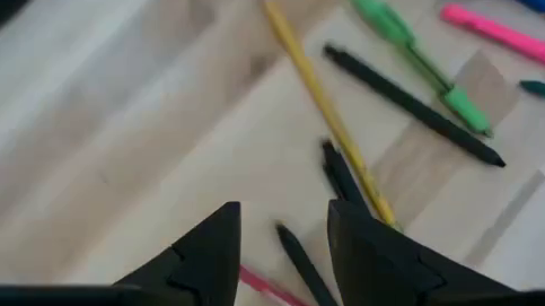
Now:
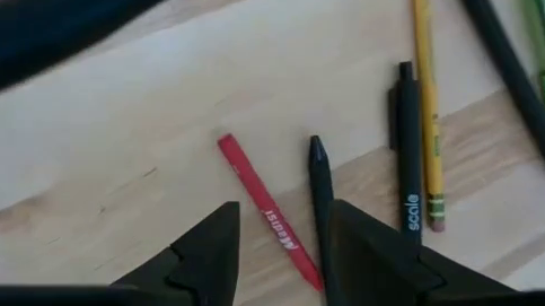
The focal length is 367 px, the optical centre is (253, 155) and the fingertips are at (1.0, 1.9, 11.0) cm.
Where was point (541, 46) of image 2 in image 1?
[428, 76]
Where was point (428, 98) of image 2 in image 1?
[353, 157]
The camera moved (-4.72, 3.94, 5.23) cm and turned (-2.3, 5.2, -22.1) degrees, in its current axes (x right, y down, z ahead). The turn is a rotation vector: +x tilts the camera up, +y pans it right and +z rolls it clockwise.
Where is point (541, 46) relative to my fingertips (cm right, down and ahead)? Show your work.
In image 1: (428, 76)
Lens distortion: small
Corrected for the turn = (428, 76) rotated by (2.3, -5.2, 22.1) degrees = (409, 128)
Shift in x = 409 - 541 = -132 px
Pixels from centre = 409 - 253 = 156 px
Depth = (focal length · move right - pixels from centre · move ahead) / shift = (367 · (-4.72) - 156 · 5.23) / (-132) = (-1732.24 - 815.88) / (-132) = -2548.12 / (-132) = 19.3 cm
Right of the camera ≈ 15.4 cm
Down from the camera ≈ -5.8 cm
Offset = (right, down, depth) - fingertips = (15.4, -5.8, 19.3) - (1.0, 1.9, 11.0) = (14.4, -7.7, 8.3) cm
If I closed now, would that point be between the fingertips? no
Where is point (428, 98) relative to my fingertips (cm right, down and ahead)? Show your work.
In image 1: (353, 157)
Lens distortion: small
Corrected for the turn = (353, 157) rotated by (2.3, -5.2, 22.1) degrees = (314, 173)
Shift in x = 314 - 428 = -114 px
Pixels from centre = 314 - 253 = 61 px
Depth = (focal length · move right - pixels from centre · move ahead) / shift = (367 · (-4.72) - 61 · 5.23) / (-114) = (-1732.24 - 319.03) / (-114) = -2051.27 / (-114) = 18.0 cm
Right of the camera = (x - centre x) · depth / focal length = (428 - 253) · 18.0 / 367 = 8.6 cm
Down from the camera = (y - centre y) · depth / focal length = (98 - 155) · 18.0 / 367 = -2.8 cm
Offset = (right, down, depth) - fingertips = (8.6, -2.8, 18.0) - (1.0, 1.9, 11.0) = (7.6, -4.7, 7.0) cm
If I closed now, would that point be between the fingertips? no
